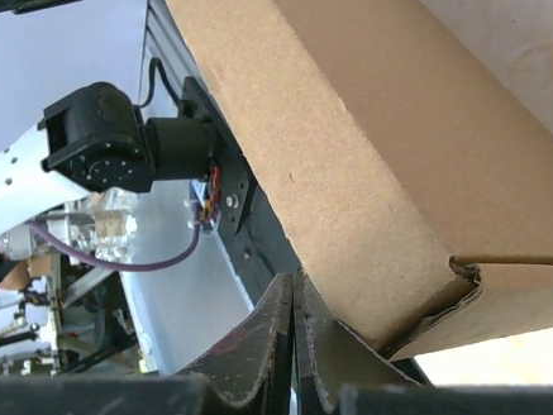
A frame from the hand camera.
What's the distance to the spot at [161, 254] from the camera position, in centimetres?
76cm.
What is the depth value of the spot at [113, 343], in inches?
113in.
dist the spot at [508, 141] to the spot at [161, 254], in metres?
0.65m.
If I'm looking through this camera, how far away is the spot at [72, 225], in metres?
0.87m.
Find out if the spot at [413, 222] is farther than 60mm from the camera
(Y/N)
Y.
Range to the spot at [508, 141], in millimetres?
162mm.
